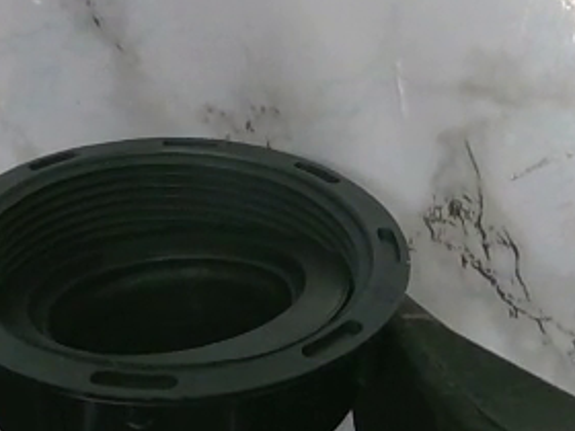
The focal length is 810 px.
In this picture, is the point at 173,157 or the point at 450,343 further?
the point at 173,157

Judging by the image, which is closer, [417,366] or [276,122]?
[417,366]

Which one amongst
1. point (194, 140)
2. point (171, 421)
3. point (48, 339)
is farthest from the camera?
point (194, 140)

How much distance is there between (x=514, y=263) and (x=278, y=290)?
4.6 cm

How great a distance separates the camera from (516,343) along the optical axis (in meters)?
0.159

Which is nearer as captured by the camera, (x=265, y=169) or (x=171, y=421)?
(x=171, y=421)

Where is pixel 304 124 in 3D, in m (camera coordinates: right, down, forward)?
(0.003, -0.017, 0.148)

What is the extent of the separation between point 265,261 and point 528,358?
0.056 m

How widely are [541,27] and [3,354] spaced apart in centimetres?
10.3

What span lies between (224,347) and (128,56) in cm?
6.3

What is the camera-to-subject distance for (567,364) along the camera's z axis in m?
0.160

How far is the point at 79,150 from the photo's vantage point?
146 mm

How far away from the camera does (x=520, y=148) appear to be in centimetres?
14.8

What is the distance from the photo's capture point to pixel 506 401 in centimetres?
9.0

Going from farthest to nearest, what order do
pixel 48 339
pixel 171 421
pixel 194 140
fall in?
pixel 194 140, pixel 48 339, pixel 171 421

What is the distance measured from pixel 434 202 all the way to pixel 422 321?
1.51 inches

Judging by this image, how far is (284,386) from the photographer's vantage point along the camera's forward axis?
3.99 inches

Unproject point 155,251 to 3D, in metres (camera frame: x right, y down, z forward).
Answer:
(-0.024, 0.006, 0.144)

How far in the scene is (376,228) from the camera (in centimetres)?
12.9

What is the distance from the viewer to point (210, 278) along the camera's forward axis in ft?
0.477

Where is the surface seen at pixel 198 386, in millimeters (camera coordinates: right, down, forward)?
(-11, 21, 99)

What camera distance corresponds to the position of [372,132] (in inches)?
5.82

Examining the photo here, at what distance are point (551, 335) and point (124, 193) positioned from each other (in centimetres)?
8.5
